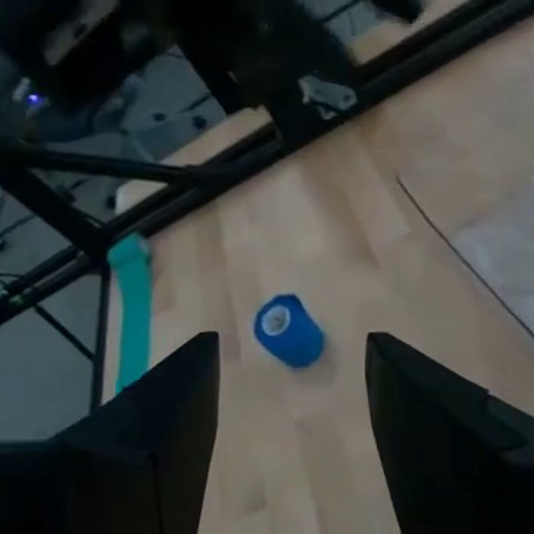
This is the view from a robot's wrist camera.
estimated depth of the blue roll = 44.2cm
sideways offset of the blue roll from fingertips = 3.5cm to the right
